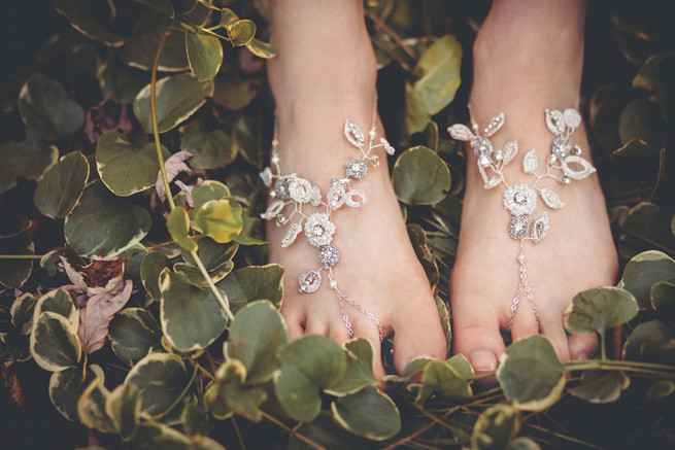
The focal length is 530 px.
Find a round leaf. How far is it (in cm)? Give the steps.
Pixel: (105, 222)
Edge pixels: (65, 222), (150, 222)
Span in pixels = 150 - 65 = 85 px
True span ≈ 5.0 cm
Distance from the camera = focal length × true span / span in pixels = 530 × 5.0 / 85 = 31.2 cm
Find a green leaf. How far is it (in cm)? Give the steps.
Pixel: (433, 82)
Edge pixels: (410, 133), (453, 36)
Span in pixels = √((453 - 410)² + (133 - 36)²) = 106 px
True span ≈ 7.6 cm
Distance from the camera = focal length × true span / span in pixels = 530 × 7.6 / 106 = 38.0 cm
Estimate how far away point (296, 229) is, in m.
0.337
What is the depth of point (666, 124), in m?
0.352
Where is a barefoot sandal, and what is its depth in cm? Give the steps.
Pixel: (322, 220)
Edge pixels: (346, 122), (350, 336)
Span in pixels = √((350 - 346)² + (336 - 122)²) = 214 px
True span ≈ 13.9 cm
Distance from the camera = focal length × true span / span in pixels = 530 × 13.9 / 214 = 34.4 cm
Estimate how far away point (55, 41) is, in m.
0.391
